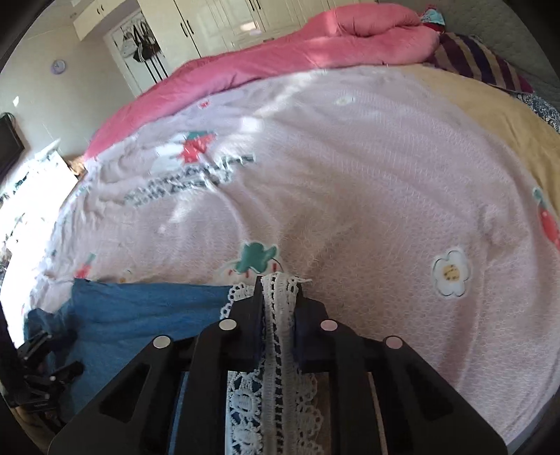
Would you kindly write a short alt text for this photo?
Black gripper holding lace-trimmed fabric over a bed
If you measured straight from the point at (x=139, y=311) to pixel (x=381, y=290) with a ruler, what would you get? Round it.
About 17 cm
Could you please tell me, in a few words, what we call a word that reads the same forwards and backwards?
A palindrome
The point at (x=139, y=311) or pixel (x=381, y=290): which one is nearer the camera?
Pixel (x=381, y=290)
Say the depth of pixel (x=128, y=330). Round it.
About 13 cm
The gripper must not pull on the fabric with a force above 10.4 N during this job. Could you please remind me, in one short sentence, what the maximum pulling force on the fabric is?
The maximum pulling force on the fabric is 10.4 N.
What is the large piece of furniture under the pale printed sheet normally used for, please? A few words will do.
Sleeping or resting
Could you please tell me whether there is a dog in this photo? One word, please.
No
